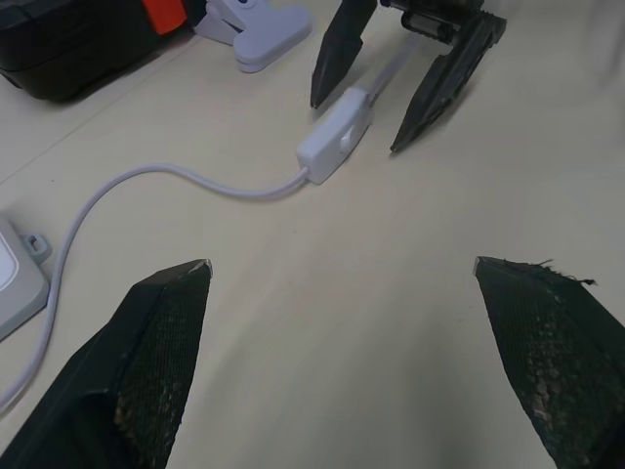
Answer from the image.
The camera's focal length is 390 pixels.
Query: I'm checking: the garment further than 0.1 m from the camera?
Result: I can't tell, because I don't see any garment.
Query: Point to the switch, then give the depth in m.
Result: (336, 132), 0.21 m
